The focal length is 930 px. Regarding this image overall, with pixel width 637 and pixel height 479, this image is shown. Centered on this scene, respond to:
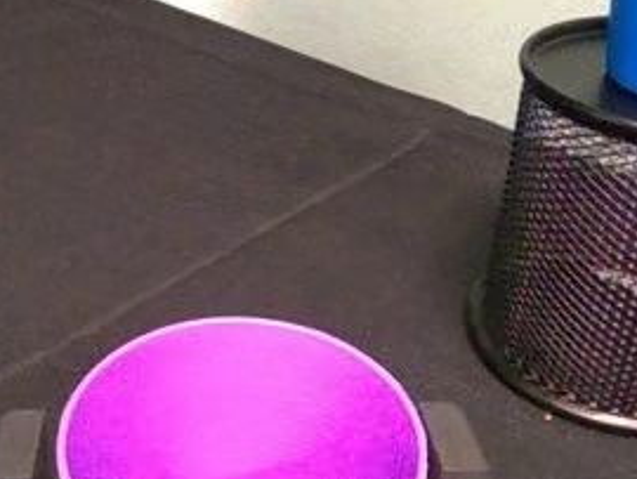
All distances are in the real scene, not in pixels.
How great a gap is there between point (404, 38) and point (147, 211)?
50.7 centimetres

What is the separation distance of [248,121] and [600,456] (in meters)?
0.233

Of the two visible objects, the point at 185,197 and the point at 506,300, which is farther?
the point at 185,197

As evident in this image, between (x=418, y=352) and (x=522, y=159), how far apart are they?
0.243 ft

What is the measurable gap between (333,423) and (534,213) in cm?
13.1

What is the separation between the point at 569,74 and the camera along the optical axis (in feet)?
0.897

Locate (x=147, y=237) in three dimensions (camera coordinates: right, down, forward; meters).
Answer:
(-0.067, -0.001, 0.360)

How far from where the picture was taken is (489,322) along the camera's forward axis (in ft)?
1.036

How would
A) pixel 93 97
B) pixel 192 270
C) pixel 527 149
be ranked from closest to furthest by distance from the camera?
pixel 527 149 < pixel 192 270 < pixel 93 97

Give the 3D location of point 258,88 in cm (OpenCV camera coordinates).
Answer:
(-3.2, -7.9, 48.5)

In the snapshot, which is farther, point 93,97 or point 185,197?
point 93,97

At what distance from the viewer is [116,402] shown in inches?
6.43

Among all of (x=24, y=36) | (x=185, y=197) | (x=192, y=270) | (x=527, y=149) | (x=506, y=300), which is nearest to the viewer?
(x=527, y=149)

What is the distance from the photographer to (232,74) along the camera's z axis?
498 mm

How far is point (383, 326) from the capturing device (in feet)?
1.071

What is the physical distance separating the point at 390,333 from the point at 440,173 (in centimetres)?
11.7

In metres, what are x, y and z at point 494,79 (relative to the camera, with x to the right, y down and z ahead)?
(0.142, -0.133, 0.786)

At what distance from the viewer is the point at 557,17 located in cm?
72.6

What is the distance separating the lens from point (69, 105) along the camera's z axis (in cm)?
45.5

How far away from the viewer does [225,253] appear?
356 mm

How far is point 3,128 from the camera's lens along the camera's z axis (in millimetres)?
427

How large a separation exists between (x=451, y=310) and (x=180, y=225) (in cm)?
10.9

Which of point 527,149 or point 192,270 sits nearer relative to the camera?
point 527,149
